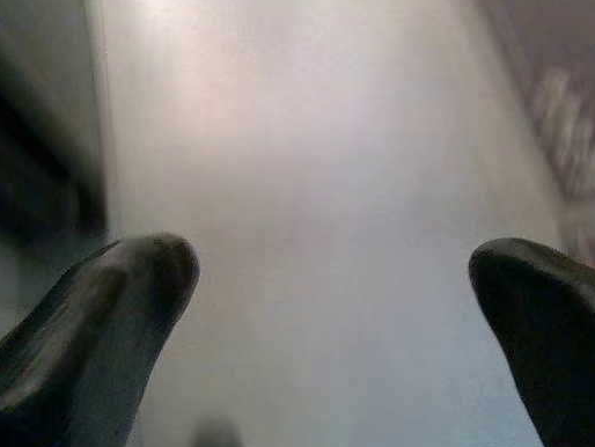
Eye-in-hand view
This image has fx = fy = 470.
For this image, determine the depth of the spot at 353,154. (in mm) 785 mm
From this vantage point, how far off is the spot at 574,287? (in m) 0.074 m
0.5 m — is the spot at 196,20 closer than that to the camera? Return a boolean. false
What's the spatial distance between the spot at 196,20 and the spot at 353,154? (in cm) 39.4 cm
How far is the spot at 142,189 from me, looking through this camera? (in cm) 74.4 cm
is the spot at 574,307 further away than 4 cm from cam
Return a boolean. true
